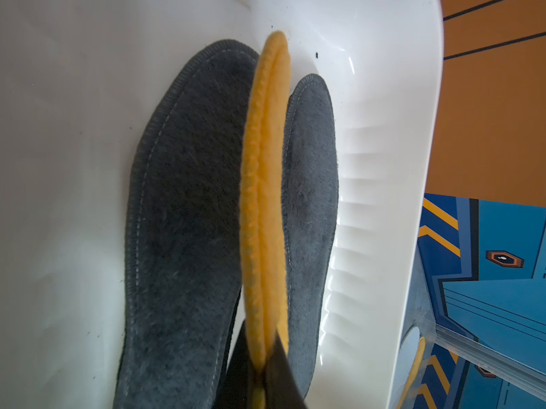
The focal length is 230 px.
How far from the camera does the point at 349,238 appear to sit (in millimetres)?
233

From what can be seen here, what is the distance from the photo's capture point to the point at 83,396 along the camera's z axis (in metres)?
0.111

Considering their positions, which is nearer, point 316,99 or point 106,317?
point 106,317

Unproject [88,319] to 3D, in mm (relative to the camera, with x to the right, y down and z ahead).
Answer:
(-91, 53, 108)

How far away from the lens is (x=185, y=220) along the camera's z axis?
117 millimetres

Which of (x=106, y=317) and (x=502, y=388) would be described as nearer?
(x=106, y=317)

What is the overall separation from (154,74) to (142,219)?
69 mm

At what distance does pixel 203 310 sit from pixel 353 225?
16.0 centimetres

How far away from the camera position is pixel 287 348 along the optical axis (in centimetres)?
7.8

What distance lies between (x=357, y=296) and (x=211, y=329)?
0.155 m

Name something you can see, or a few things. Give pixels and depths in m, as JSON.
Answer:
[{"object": "tray", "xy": [382, 142], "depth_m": 0.207}]

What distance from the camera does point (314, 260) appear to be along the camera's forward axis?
194 millimetres

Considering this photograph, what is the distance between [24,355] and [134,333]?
0.145ft

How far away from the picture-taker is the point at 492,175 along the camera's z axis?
31.2 cm

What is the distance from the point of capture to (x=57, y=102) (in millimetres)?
88

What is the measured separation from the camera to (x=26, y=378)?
0.312ft

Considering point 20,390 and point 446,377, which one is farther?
point 446,377

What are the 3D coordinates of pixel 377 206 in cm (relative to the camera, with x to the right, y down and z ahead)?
(9.4, 0.2, 21.4)
